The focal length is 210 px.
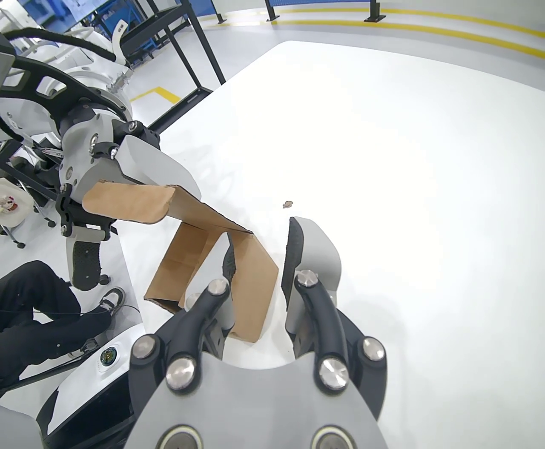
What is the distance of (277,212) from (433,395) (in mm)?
224

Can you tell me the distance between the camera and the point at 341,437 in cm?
4.5

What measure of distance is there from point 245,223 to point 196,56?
3.06 m

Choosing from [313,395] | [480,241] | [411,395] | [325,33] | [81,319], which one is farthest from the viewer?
[325,33]

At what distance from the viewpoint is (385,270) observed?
7.85 inches

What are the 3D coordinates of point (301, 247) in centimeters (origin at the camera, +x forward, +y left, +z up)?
(9.5, -1.7, -1.0)

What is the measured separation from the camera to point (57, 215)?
1.76 m

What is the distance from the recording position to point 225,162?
356mm

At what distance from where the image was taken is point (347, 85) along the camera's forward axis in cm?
34.7

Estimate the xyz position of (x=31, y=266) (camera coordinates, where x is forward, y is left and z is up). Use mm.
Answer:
(742, 868, -141)

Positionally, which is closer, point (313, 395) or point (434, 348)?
point (313, 395)

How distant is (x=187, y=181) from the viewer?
14.6 centimetres

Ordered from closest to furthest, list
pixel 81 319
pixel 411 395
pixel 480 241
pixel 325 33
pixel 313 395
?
pixel 313 395 → pixel 411 395 → pixel 480 241 → pixel 81 319 → pixel 325 33

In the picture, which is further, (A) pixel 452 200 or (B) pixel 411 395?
(A) pixel 452 200

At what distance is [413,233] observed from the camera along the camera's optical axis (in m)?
0.21

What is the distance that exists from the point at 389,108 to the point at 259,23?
10.199ft

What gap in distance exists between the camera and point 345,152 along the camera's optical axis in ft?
0.92

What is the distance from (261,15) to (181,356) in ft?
11.82

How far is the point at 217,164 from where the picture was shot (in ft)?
1.18

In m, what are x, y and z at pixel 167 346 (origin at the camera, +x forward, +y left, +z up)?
(0.070, 0.032, -0.040)

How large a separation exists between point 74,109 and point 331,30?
2.47 metres

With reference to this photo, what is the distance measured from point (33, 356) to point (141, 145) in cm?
95.7
